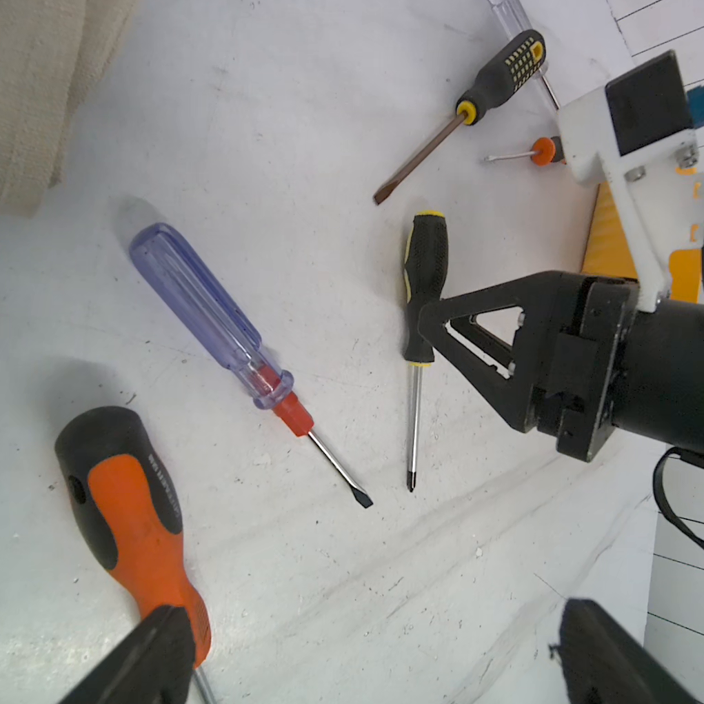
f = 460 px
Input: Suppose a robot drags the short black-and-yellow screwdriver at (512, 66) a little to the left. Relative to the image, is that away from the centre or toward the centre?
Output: toward the centre
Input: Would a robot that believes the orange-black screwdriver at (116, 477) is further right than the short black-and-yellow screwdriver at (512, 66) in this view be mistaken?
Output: yes
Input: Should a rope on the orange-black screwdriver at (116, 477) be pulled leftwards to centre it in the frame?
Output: no
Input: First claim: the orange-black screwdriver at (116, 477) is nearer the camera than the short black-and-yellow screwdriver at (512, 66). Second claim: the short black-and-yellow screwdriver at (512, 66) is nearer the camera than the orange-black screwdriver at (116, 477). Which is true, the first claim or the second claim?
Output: the first claim
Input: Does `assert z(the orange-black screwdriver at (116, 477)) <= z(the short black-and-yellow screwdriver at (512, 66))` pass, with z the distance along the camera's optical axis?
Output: yes
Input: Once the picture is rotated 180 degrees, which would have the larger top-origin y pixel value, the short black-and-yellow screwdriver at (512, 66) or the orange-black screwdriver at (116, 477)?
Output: the short black-and-yellow screwdriver
